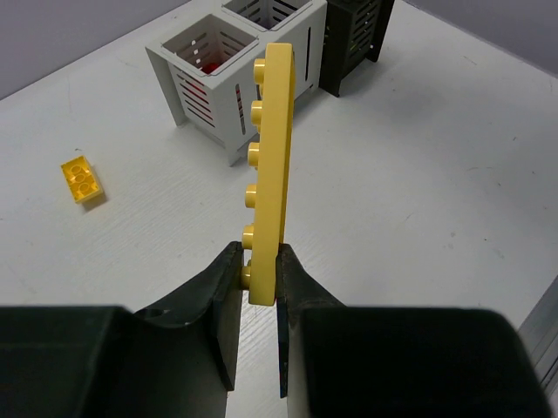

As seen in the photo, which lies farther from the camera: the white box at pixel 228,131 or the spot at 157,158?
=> The spot at 157,158
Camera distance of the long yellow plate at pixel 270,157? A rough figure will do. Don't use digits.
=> Five inches
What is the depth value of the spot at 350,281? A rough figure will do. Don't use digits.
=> Fifteen inches
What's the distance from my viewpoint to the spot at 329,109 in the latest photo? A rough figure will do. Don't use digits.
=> Nineteen inches
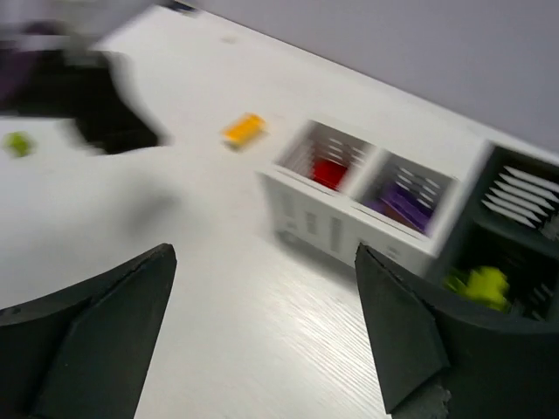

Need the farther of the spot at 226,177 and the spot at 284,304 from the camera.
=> The spot at 226,177
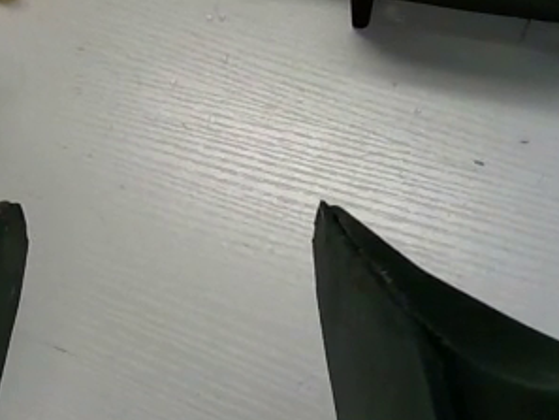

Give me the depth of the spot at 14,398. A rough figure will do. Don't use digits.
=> Fourteen inches
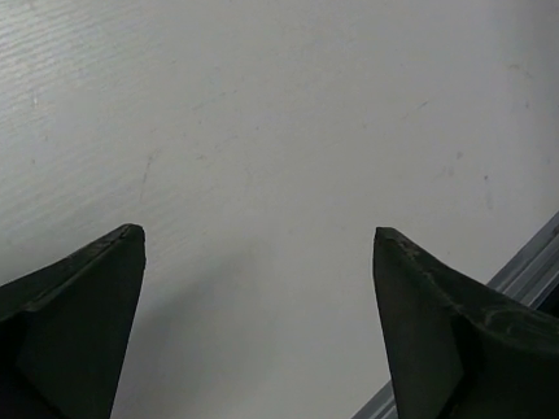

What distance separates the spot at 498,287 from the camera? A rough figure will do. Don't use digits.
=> Seventeen inches
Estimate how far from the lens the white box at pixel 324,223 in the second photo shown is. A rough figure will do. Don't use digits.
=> Fourteen inches
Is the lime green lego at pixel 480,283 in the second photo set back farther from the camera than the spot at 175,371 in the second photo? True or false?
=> False
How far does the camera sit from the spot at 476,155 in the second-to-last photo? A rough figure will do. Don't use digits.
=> Thirteen inches
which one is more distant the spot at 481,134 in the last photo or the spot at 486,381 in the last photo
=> The spot at 481,134 in the last photo
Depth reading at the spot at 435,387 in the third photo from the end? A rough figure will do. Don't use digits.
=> Three inches
